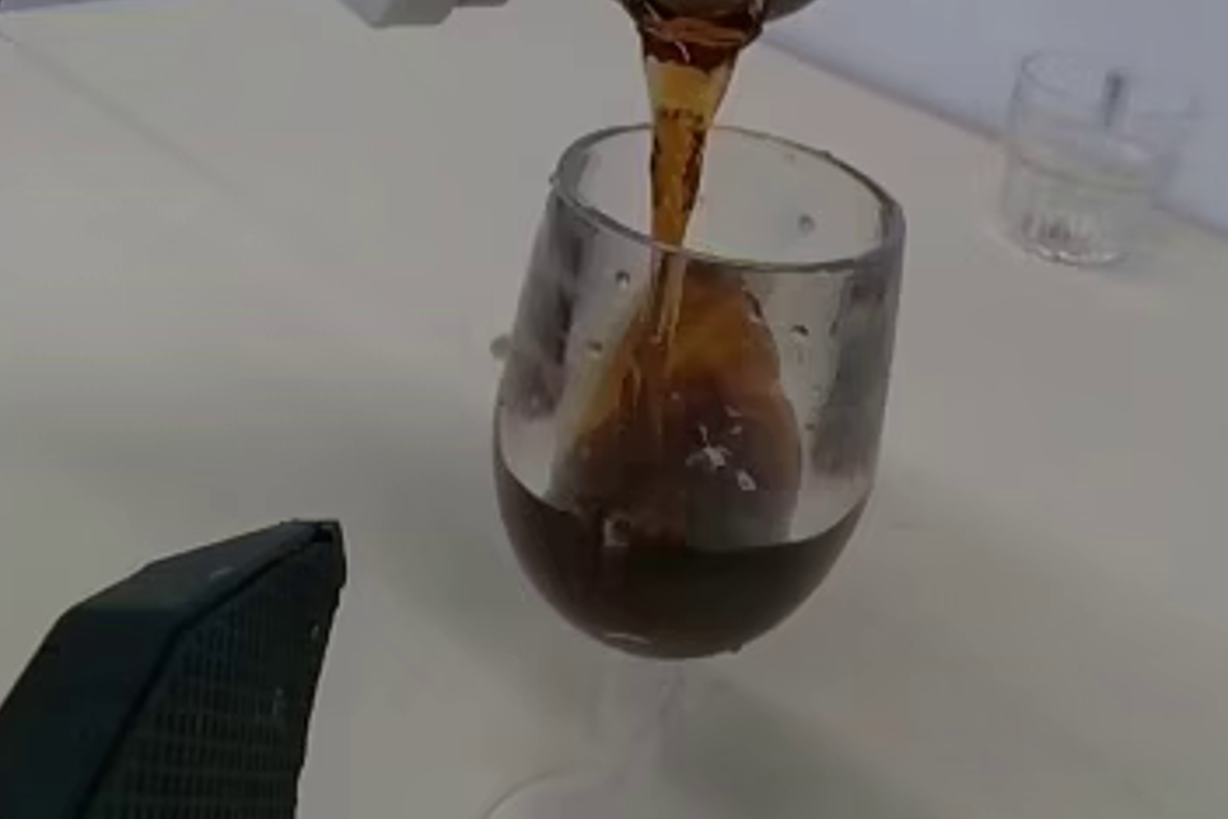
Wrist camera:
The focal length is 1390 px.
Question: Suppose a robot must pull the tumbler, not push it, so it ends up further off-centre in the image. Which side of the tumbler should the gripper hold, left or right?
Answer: right

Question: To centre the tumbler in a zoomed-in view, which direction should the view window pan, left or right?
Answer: right

